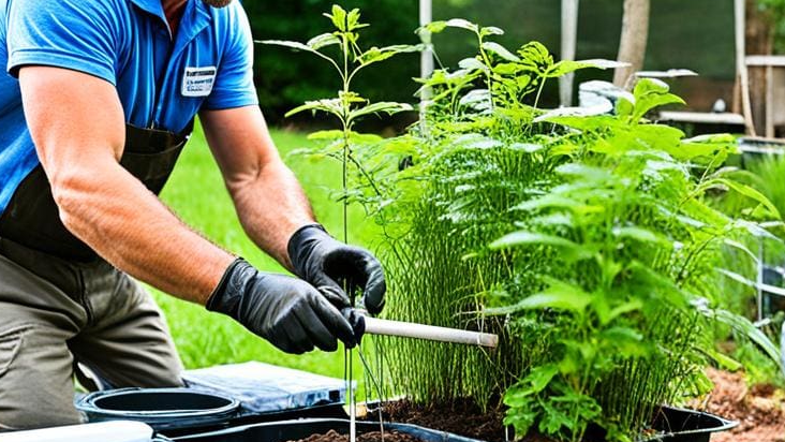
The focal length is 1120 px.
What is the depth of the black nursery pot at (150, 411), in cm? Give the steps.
Edges: (84, 413), (241, 408)
True span ≈ 36.2 cm
Apparent span = sqrt((241 - 84)^2 + (413 - 408)^2) = 157 px
Distance from the camera = focal length * true span / apparent span = 1120 * 36.2 / 157 = 258.2 cm
